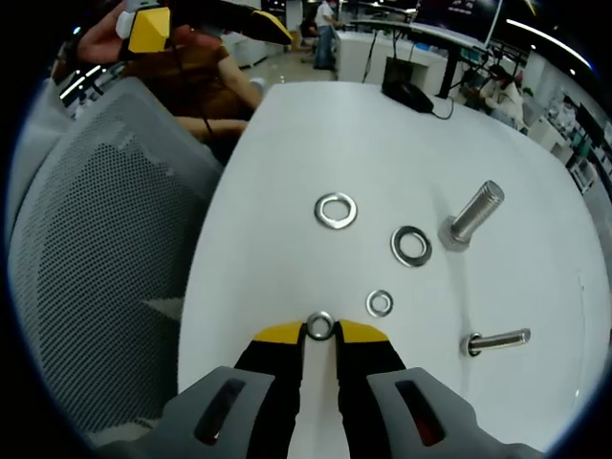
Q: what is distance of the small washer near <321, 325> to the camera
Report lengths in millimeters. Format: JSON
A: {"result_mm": 124}
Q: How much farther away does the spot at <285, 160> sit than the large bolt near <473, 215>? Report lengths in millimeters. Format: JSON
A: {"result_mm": 92}
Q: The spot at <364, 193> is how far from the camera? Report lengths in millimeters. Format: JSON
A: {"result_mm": 178}
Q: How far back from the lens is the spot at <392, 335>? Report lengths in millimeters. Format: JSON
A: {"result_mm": 117}
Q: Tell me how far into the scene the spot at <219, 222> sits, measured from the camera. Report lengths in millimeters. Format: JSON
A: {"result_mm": 169}
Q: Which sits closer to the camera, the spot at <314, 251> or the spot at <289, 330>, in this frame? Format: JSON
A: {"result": "spot at <289, 330>"}
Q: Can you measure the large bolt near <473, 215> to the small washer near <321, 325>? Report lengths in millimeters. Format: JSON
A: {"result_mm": 134}
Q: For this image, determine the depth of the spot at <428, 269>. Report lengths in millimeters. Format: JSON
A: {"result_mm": 139}
